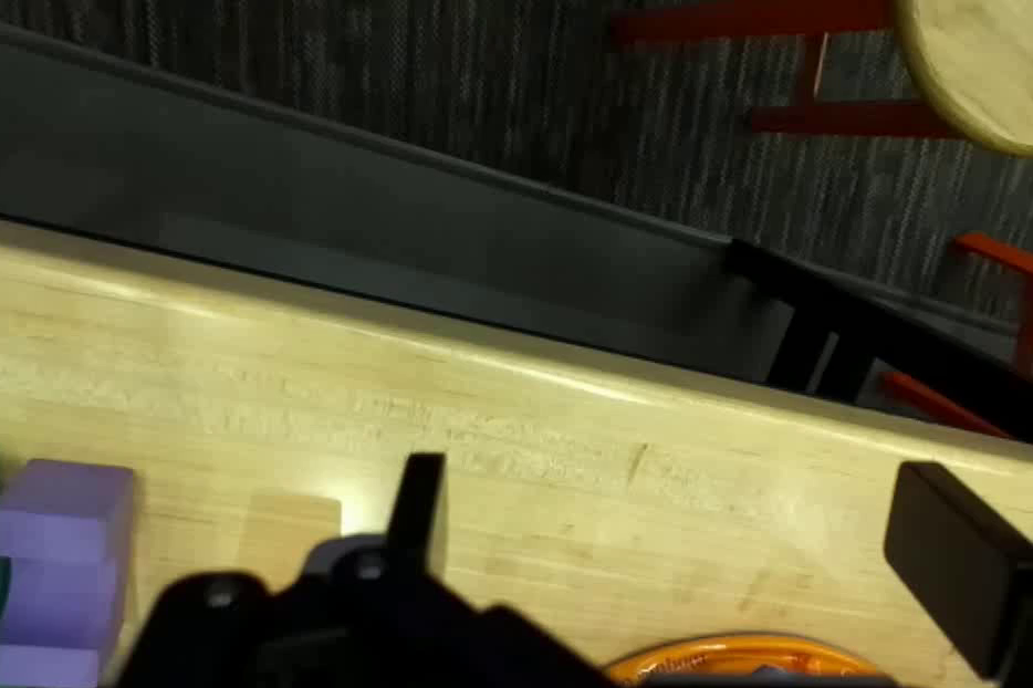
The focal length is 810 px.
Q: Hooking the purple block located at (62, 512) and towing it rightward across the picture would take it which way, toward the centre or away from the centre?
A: Toward the centre
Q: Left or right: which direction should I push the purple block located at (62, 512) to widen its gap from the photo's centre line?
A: Left
